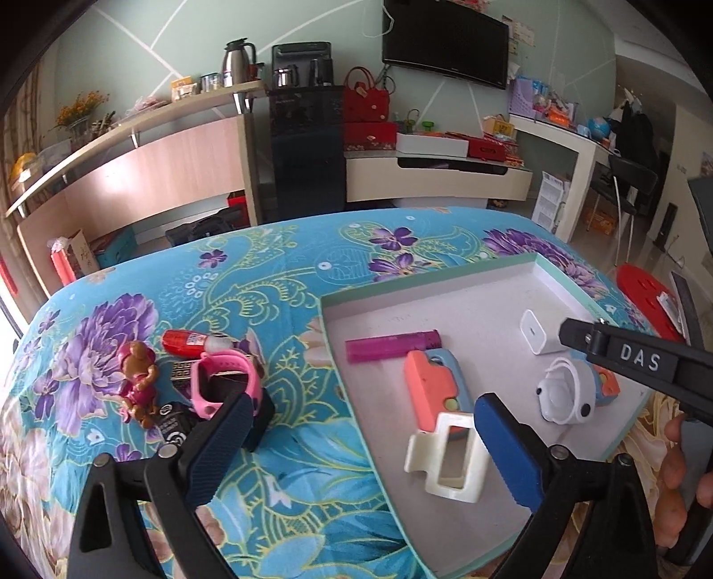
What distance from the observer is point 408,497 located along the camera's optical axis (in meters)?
0.142

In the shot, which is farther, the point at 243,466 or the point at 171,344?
the point at 171,344

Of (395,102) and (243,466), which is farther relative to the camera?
(395,102)

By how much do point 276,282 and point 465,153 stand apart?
1531 millimetres

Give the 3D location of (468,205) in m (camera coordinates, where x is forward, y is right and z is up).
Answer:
(1.538, 0.674, 0.686)

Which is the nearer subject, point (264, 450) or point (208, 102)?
point (264, 450)

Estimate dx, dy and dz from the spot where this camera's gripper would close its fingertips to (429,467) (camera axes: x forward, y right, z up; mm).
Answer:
(8, 40, -55)

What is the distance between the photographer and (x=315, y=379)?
211 mm

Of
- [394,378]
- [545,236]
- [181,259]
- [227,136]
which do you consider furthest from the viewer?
[227,136]

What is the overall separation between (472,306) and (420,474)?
177 mm

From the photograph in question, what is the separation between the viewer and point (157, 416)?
0.553ft

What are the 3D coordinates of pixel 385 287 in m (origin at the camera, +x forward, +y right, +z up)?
(0.255, 0.022, 0.025)

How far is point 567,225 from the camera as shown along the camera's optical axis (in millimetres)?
1335

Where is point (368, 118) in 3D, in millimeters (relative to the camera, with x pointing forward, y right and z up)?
(1181, 37, 1039)

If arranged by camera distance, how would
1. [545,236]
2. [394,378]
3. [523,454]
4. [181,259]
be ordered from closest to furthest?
[523,454] → [394,378] → [181,259] → [545,236]

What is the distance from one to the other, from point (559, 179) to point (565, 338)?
5.675 ft

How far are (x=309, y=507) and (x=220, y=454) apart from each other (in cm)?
9.5

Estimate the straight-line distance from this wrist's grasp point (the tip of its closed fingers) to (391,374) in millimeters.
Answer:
86

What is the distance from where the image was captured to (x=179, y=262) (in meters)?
0.324

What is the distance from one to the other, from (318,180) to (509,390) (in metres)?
1.213

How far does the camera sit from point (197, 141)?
94.2cm

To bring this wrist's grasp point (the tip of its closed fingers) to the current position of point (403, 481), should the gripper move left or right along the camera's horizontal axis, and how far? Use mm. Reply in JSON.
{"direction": "right", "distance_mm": 27}

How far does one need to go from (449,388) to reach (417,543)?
0.353 ft

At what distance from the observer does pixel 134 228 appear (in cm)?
120.7

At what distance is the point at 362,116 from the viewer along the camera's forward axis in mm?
1169

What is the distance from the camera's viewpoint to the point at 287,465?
0.158 meters

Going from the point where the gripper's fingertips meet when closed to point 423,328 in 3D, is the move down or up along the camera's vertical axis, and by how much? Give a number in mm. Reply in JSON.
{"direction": "up", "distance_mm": 22}
